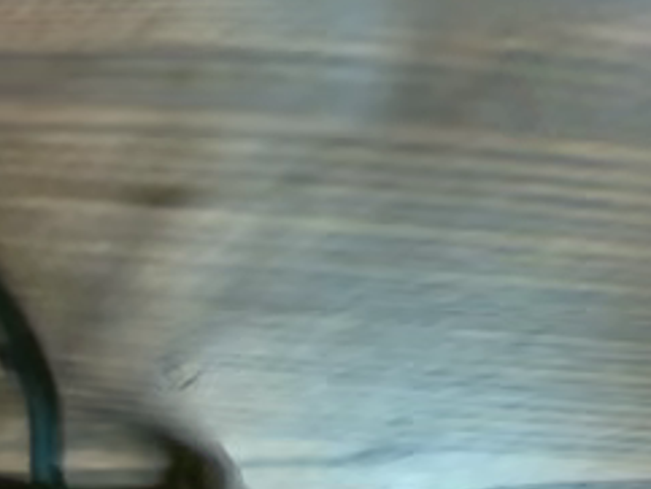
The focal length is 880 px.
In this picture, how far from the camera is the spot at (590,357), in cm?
about 19.1 centimetres
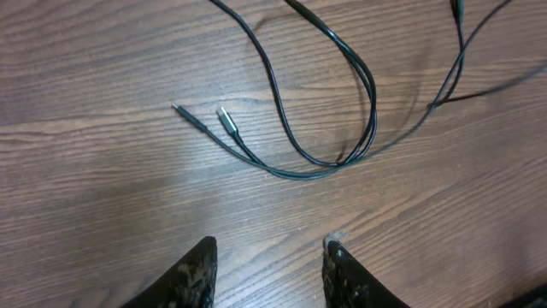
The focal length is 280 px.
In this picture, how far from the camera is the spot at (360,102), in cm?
about 34.7 centimetres
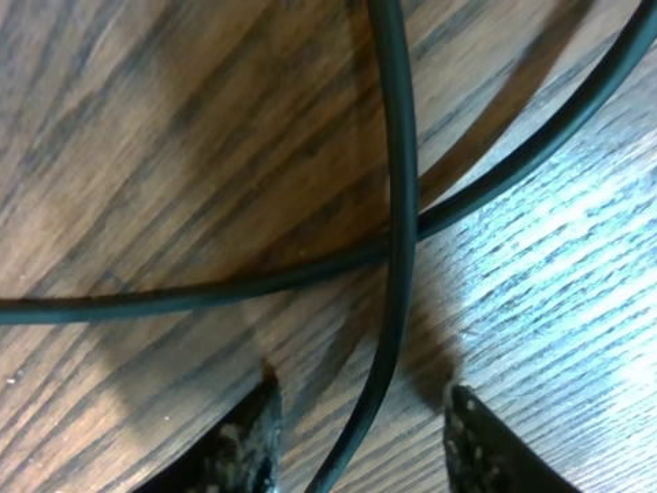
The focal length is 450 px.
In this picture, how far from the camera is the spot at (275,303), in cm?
about 8.4 centimetres
